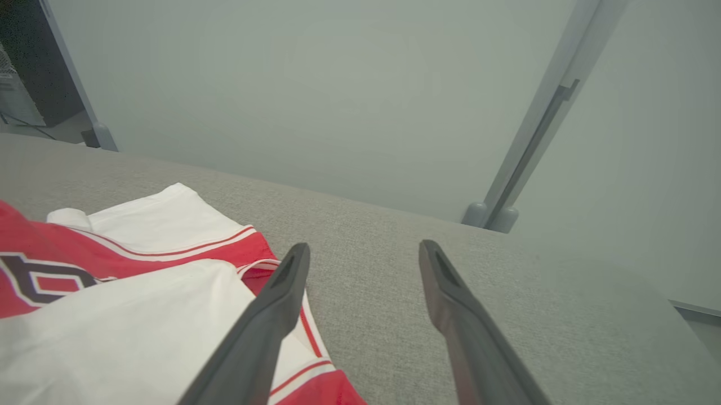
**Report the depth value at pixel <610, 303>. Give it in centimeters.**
23.3

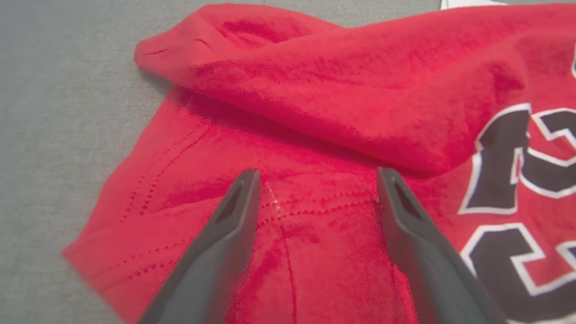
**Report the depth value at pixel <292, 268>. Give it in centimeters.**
9.9

